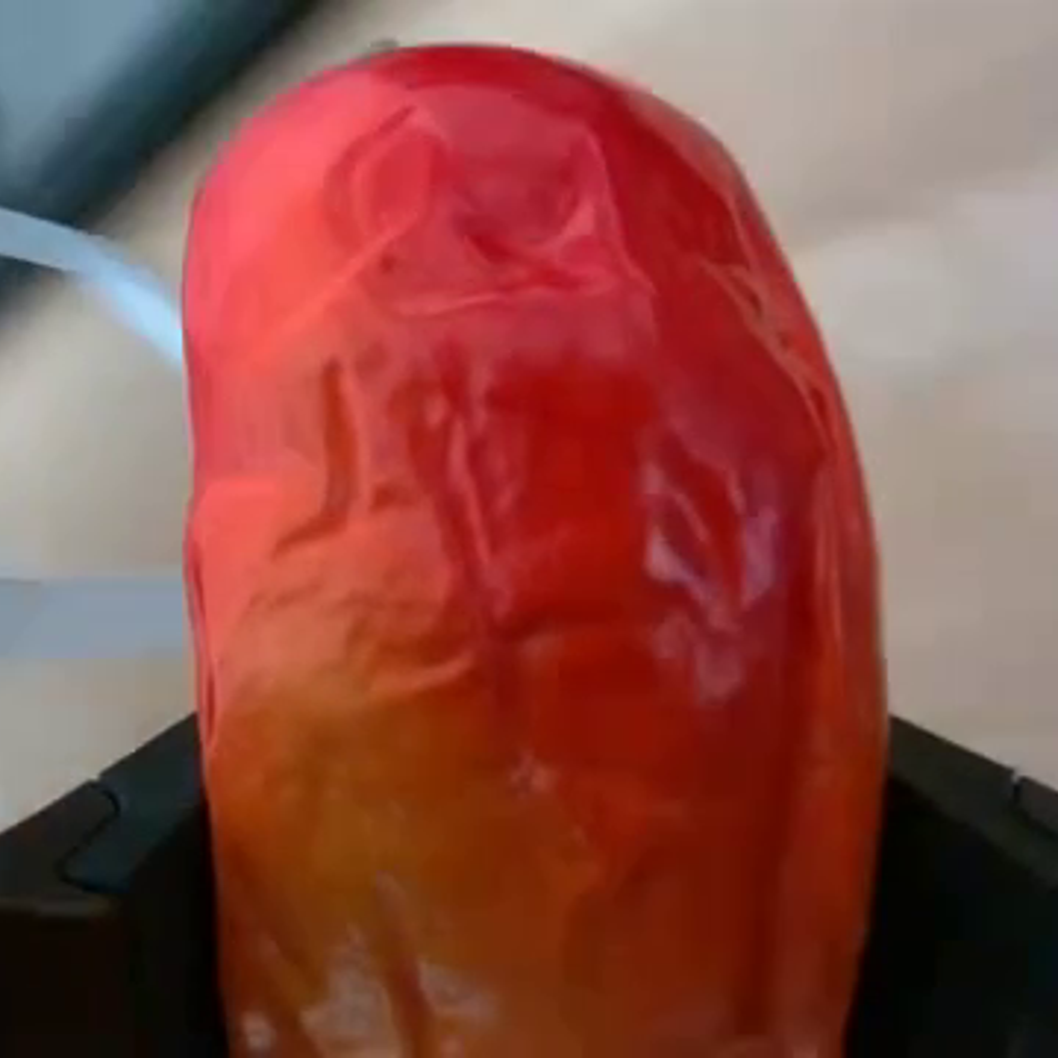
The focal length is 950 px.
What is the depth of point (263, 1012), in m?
0.07
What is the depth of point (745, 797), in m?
0.07
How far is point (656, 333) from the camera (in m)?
0.07
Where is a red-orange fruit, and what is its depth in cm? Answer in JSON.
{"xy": [533, 559], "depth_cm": 6.5}
